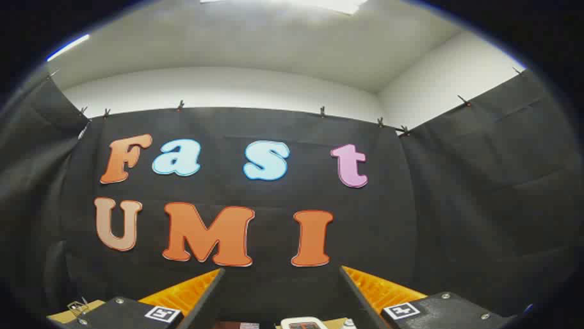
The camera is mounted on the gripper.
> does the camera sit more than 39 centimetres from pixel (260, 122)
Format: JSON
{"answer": true}
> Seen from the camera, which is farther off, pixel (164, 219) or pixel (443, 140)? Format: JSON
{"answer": "pixel (443, 140)"}
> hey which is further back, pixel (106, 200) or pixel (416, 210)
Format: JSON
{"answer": "pixel (416, 210)"}
